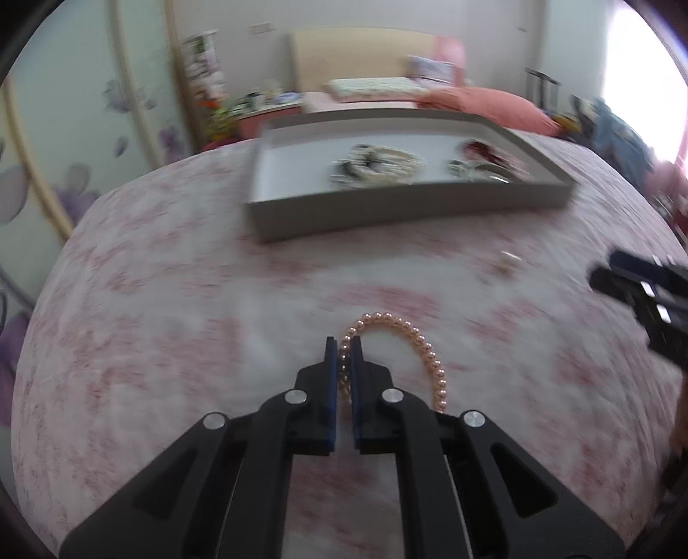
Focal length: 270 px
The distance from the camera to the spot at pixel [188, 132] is 153.9 centimeters.
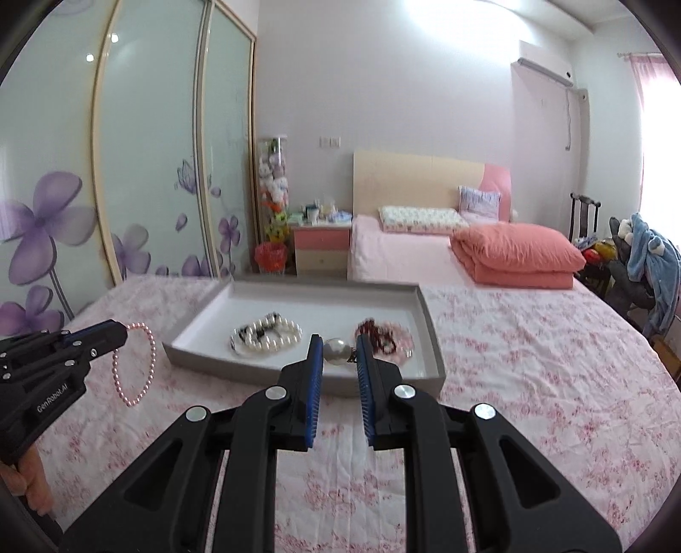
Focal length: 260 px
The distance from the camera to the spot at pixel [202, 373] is 26.9 centimeters.
